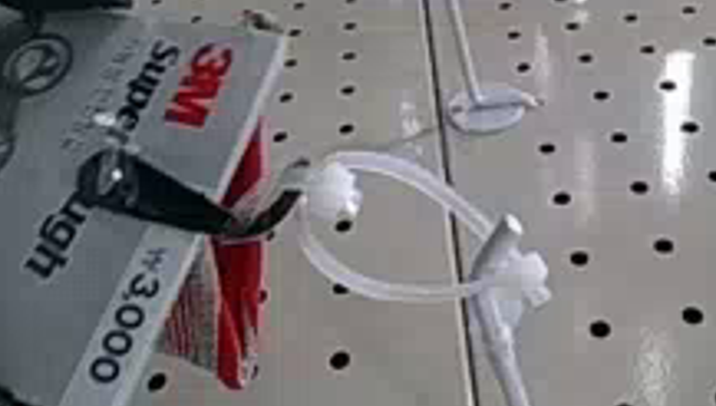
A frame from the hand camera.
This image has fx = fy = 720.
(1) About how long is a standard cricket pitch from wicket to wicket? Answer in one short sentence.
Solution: A standard cricket pitch is about 20 metres (22 yards) long.
(2) The surface at (x=321, y=37) closer than 16 cm to the lens?
Solution: no
(3) Give me the range from the camera to the white hook at pixel (x=522, y=401). Give it in centimetres.
Solution: 14.7
(4) what's the real distance the surface at (x=678, y=381) to the white hook at pixel (x=522, y=401)
Give it in centimetres.
Solution: 7.8
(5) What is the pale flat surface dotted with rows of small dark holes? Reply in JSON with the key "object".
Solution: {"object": "pegboard"}
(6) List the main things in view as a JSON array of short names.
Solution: ["pegboard", "grey 3M package", "price label", "black hooked piece", "white plastic loop", "white pegboard hooks"]
(7) In this picture, how far from the camera is the surface at (x=631, y=169)? Give it in centimetres.
Solution: 26.3
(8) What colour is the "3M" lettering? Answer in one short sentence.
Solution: The "3M" lettering is red.
